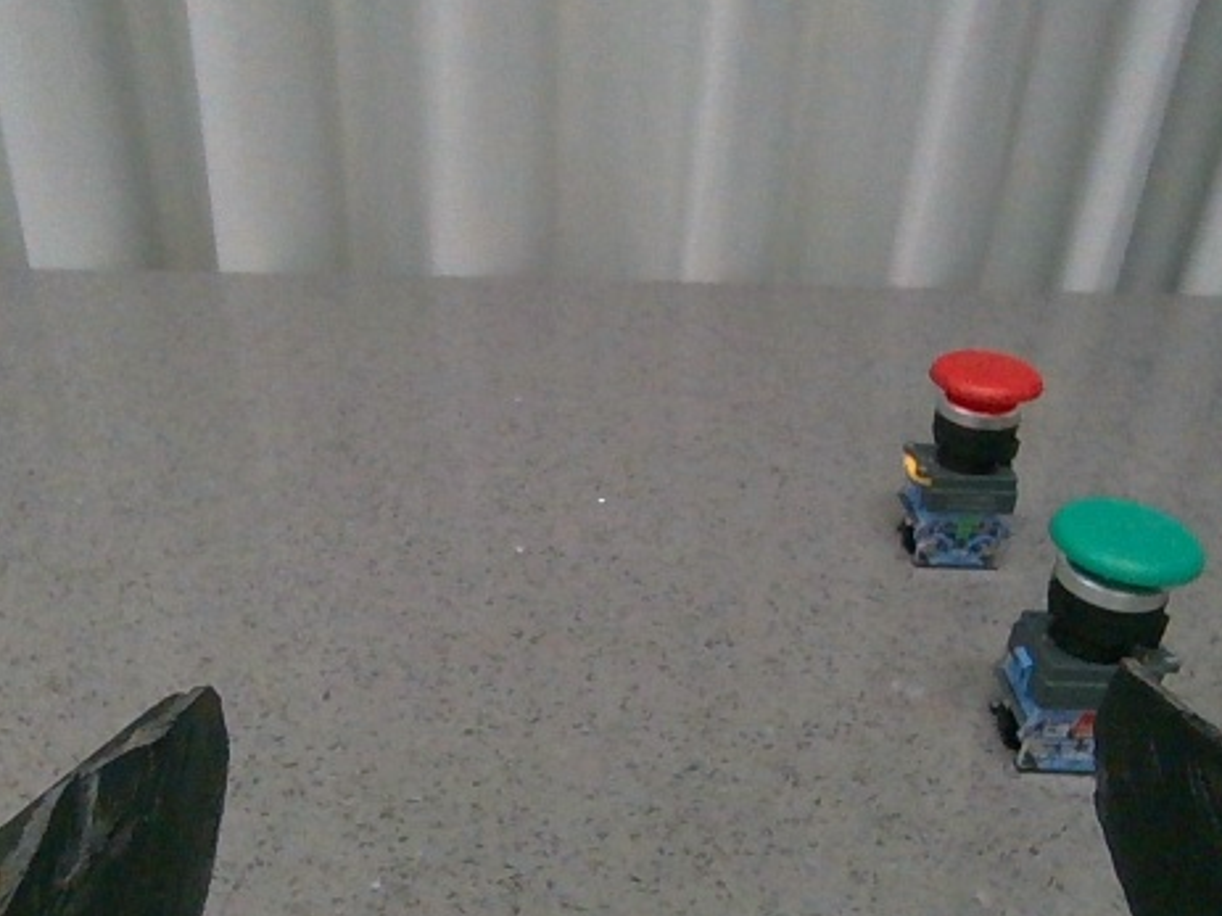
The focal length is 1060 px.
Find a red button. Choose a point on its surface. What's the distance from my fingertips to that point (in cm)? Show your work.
Where the fingertips would meet: pixel (652, 682), depth ≈ 10.2 cm
Red button: pixel (983, 381), depth ≈ 36.1 cm
Forward = object depth - fingertip depth = 36.1 - 10.2 = 25.9 cm
Right of the fingertips ≈ 14.0 cm
Down from the fingertips ≈ -5.6 cm
Distance = sqrt(forward^2 + right^2 + down^2) = sqrt(25.9^2 + 14.0^2 + (-5.6)^2) = 30.0 cm
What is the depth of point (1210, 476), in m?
0.46
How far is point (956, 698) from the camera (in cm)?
33.0
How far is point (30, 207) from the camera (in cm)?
66.4
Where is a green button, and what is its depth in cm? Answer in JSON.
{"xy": [1136, 547], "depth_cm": 27.6}
